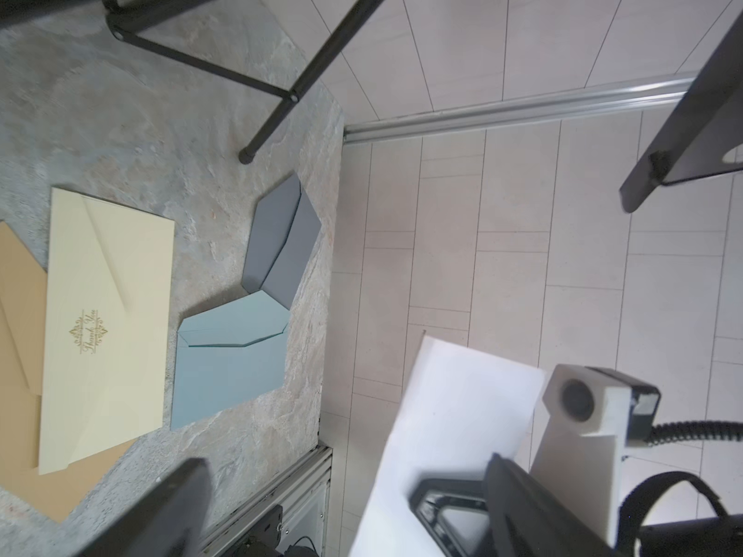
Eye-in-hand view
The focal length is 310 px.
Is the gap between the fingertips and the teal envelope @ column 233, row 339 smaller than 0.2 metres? Nope.
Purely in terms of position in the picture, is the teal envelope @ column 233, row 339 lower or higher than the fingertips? Higher.
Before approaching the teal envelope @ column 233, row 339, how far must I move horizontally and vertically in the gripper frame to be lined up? Left by 0.164 metres / down by 0.168 metres.
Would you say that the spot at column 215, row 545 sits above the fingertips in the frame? Nope.
